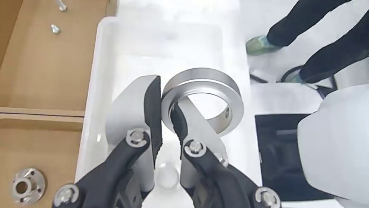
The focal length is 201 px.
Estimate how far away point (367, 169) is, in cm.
27.1
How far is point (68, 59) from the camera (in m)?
0.39
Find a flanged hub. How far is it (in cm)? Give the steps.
Pixel: (28, 186)
Edges: (27, 168), (30, 203)
Size in the image = √((30 − 27)² + (203 − 168)²) = 35 px
True size ≈ 5.5 cm
Depth = focal length × true size / size in the image = 201 × 5.5 / 35 = 31.6 cm
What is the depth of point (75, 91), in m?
0.37
